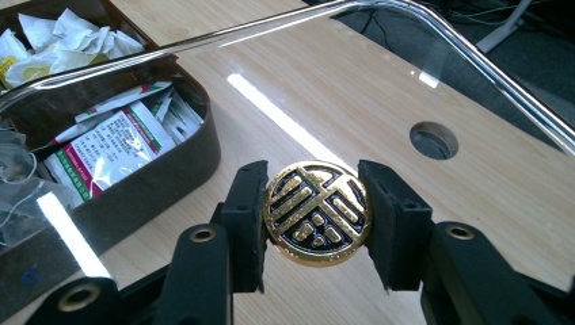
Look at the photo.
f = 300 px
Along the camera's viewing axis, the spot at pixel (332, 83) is 0.339 m out.
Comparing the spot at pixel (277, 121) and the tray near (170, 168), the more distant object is the spot at pixel (277, 121).
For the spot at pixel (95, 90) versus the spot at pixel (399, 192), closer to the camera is the spot at pixel (399, 192).
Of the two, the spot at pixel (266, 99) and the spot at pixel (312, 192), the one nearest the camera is the spot at pixel (312, 192).
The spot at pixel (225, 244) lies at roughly 0.065 m from the camera.
